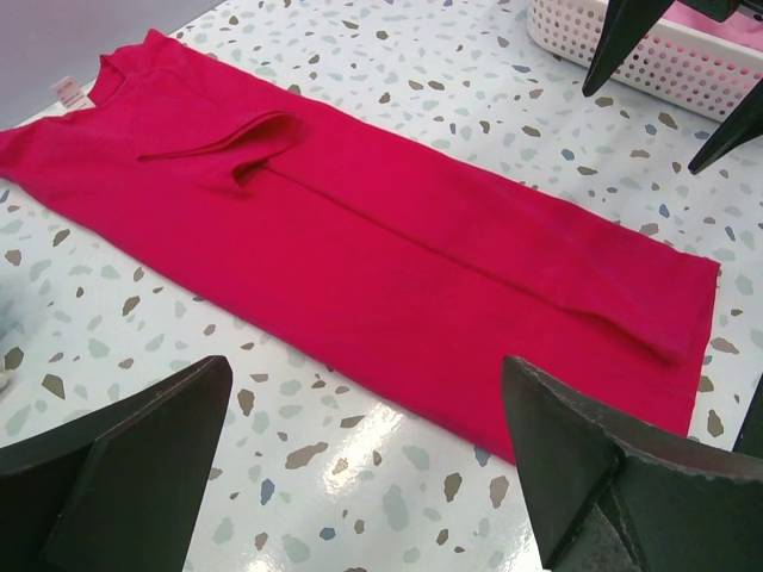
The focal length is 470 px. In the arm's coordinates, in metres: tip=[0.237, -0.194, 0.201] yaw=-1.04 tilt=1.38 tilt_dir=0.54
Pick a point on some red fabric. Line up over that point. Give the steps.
Red fabric: pixel (407, 265)
Where the gripper would land: (384, 471)
Offset right in the image ≈ 0.018 m
Offset up in the image ≈ 0.163 m
Image right, in the arm's axes = (cos(yaw), sin(yaw)) = (cos(-1.04), sin(-1.04)) = (0.506, -0.862)
Image up, in the arm's axes = (-sin(yaw), cos(yaw)) = (0.862, 0.506)
Move = offset right × image right + offset up × image up = 0.018 × (0.506, -0.862) + 0.163 × (0.862, 0.506) = (0.150, 0.067) m
Goal = tip + move = (0.237, -0.194) + (0.150, 0.067) = (0.387, -0.127) m
Distance to move = √(0.150² + 0.067²) = 0.164 m
Lined up before the move (within 0.02 m)? 0.164 ≥ 0.02, so no
